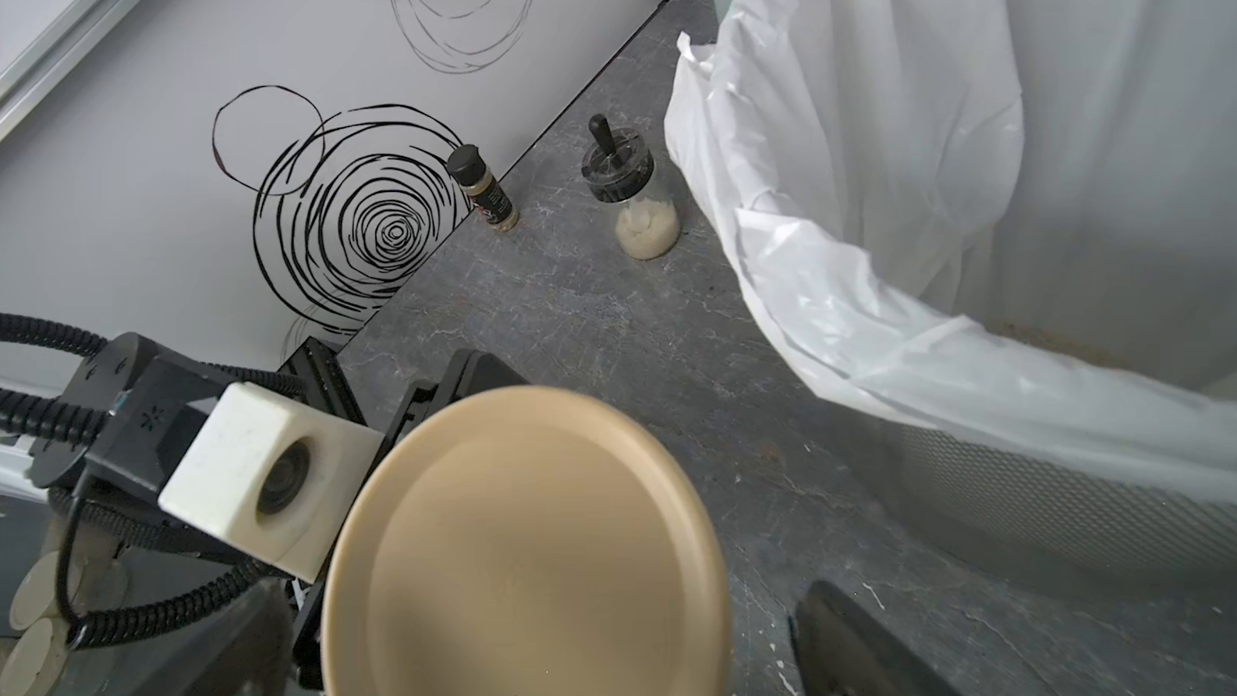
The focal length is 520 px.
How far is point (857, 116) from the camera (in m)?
0.248
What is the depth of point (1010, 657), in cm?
28.4
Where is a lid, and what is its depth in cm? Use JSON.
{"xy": [526, 619], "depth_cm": 9.5}
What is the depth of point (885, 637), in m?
0.078
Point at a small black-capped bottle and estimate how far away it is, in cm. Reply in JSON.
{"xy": [464, 167], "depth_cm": 58.8}
